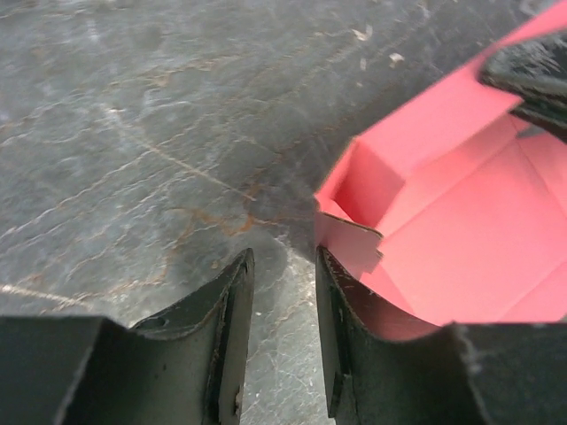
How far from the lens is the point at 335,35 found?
7.78 inches

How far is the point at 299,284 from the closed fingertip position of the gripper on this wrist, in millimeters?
36

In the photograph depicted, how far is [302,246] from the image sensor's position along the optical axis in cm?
18.2

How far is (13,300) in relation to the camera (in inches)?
5.83

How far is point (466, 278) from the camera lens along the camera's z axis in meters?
0.198

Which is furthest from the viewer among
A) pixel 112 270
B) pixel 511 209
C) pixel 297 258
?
pixel 511 209

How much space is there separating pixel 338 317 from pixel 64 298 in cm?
13.2

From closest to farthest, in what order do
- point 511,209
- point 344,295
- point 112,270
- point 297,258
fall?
point 344,295 < point 112,270 < point 297,258 < point 511,209

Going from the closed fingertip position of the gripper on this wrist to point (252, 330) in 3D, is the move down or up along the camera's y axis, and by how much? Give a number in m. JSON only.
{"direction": "down", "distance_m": 0.039}

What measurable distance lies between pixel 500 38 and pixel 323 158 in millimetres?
154

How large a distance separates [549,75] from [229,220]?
13.8 cm

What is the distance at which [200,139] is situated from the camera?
0.570 ft

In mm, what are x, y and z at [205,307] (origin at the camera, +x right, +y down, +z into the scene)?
(-21, 24, 87)

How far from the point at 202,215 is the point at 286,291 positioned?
0.188ft

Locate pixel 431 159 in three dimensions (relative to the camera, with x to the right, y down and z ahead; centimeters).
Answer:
(4.5, -1.7, 10.9)

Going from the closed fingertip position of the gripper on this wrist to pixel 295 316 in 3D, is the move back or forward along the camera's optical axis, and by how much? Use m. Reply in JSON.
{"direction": "forward", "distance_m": 0.029}

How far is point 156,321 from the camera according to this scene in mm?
76

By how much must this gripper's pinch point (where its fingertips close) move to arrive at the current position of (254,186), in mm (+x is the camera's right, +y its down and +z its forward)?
(-15, -33, 29)

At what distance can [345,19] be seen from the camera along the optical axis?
0.201 m

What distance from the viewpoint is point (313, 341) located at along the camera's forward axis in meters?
0.179

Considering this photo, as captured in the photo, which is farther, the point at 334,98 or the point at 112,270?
the point at 334,98

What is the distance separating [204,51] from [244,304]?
0.135 m

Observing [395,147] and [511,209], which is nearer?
[395,147]

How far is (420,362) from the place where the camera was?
0.128 feet

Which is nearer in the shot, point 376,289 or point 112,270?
point 112,270

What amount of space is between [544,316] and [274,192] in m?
0.176

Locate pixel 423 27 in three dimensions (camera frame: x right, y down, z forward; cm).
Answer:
(8.3, -11.5, 21.3)
